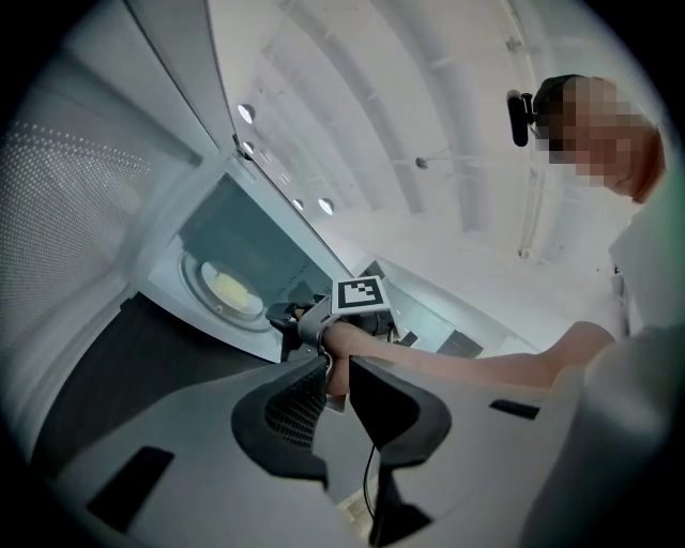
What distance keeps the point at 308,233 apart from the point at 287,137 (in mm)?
6897

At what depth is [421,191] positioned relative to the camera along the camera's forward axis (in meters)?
3.097

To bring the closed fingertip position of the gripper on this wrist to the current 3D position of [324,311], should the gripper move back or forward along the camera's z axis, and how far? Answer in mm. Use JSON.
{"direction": "forward", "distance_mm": 73}

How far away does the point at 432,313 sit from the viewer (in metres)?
4.271

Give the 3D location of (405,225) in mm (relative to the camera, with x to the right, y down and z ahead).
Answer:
(1679, -1420, 3999)

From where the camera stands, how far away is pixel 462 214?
2651mm

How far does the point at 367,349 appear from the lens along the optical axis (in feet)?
0.524

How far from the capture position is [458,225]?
2.913 metres

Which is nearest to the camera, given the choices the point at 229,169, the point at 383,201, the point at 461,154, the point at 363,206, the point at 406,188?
the point at 229,169

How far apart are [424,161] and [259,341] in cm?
272.9

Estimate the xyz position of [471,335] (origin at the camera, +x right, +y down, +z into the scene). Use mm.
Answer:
(3299, 1442, 3342)

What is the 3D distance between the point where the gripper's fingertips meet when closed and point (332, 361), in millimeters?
76

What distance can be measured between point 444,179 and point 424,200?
772 mm

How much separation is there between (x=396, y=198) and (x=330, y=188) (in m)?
3.036

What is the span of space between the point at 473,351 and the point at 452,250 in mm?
2575

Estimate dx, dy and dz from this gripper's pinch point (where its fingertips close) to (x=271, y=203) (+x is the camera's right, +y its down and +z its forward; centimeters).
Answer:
(-9.9, -15.1, 7.9)

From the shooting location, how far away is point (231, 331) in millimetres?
247

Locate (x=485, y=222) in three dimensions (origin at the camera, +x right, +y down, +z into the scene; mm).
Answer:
(2682, -1063, 2342)

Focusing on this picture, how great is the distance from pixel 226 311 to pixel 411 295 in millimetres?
5296

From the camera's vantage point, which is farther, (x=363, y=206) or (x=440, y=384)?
(x=363, y=206)

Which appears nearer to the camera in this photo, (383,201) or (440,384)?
(440,384)

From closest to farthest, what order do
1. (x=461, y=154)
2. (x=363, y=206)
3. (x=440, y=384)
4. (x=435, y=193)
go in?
1. (x=440, y=384)
2. (x=461, y=154)
3. (x=435, y=193)
4. (x=363, y=206)

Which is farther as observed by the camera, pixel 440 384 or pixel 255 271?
pixel 255 271

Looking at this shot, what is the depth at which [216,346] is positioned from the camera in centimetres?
23.2

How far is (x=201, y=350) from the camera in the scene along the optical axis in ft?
0.646

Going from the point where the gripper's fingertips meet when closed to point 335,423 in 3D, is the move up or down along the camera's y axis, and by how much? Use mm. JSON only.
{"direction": "down", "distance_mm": 287}

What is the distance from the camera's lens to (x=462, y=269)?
2.538m
